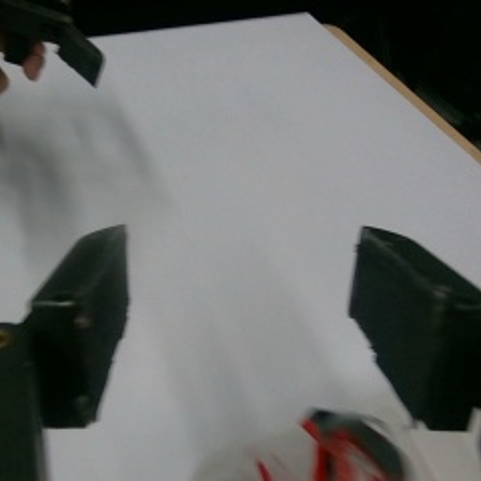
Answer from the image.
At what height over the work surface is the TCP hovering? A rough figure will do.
About 198 millimeters
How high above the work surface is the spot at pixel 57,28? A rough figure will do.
About 139 millimeters
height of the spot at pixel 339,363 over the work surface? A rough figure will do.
About 0 millimeters
